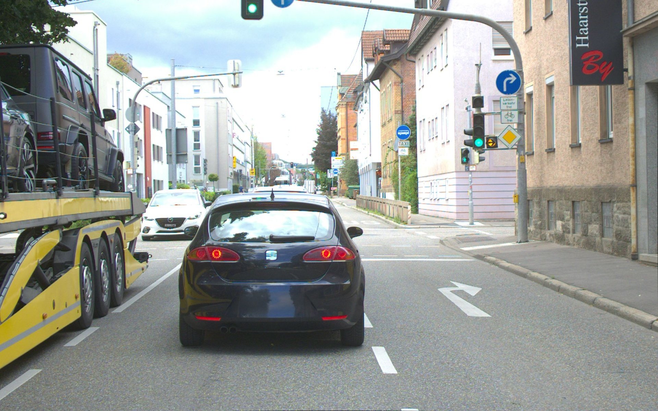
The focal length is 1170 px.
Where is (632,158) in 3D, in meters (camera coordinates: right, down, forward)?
(5.37, -0.76, 20.62)

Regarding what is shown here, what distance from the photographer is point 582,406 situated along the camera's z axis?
328 inches

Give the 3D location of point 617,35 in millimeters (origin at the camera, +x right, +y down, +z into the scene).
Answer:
(4927, -2800, 19938)

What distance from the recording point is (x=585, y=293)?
15769 millimetres

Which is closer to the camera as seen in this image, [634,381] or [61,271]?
[634,381]

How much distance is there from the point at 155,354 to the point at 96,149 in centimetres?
455

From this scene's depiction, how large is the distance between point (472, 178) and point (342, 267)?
32922mm

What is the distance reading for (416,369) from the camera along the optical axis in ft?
32.3

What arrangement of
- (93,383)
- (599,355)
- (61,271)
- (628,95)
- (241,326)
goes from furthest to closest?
(628,95) > (61,271) > (599,355) > (241,326) > (93,383)

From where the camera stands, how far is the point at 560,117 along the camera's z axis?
26.8 metres

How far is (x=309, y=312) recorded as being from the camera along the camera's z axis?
32.3 feet

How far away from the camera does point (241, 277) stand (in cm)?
1009

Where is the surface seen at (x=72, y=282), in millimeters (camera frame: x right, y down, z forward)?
(-2491, 787, 11490)

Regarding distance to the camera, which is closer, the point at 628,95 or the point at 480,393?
the point at 480,393

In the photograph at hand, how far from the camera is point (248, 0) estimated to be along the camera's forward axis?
88.3ft

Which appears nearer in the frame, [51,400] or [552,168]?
[51,400]

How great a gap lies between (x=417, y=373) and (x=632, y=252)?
39.3 feet

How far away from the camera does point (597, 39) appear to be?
19929 millimetres

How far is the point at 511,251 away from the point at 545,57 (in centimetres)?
515

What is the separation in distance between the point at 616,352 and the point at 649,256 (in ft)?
28.8

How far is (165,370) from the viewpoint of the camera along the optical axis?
9849 millimetres

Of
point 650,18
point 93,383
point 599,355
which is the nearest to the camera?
point 93,383

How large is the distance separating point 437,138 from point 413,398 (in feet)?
142
